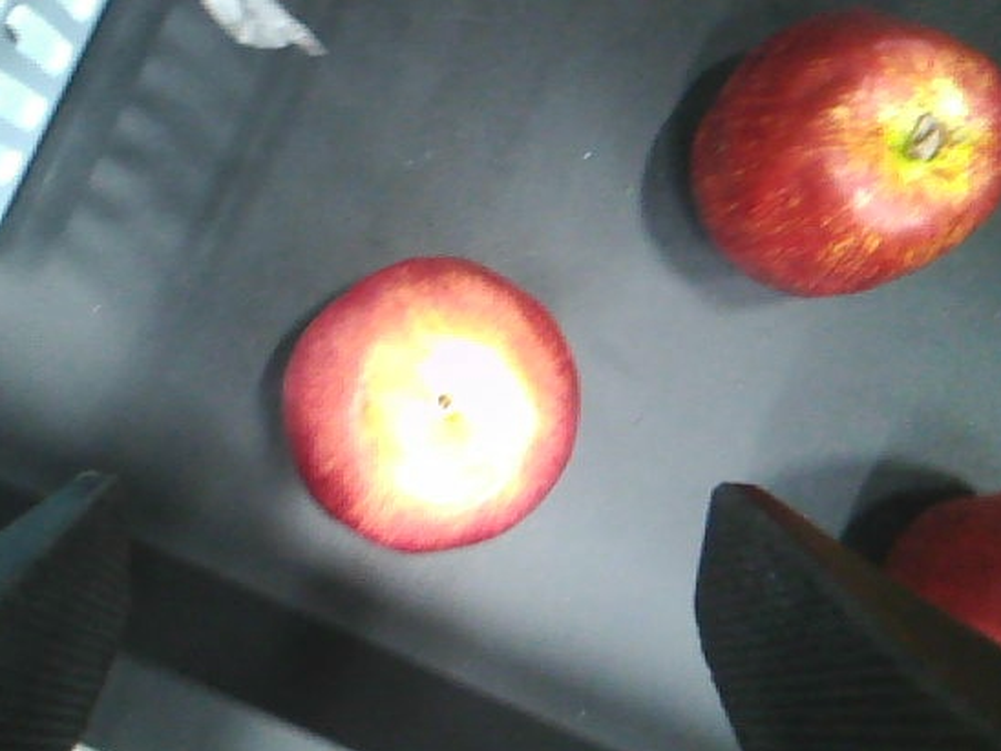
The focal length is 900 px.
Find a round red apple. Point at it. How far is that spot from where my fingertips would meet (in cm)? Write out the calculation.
Where the fingertips would meet: at (424, 541), depth ≈ 12.0 cm
Round red apple: at (430, 395), depth ≈ 22.4 cm
Forward = object depth - fingertip depth = 22.4 - 12.0 = 10.4 cm
Right of the fingertips ≈ 0.2 cm
Down from the fingertips ≈ -1.0 cm
Distance = √(forward² + right² + down²) = √(10.4² + 0.2² + (-1.0)²) = 10.4 cm
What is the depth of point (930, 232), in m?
0.23
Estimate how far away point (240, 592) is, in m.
0.28
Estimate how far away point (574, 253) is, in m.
0.30
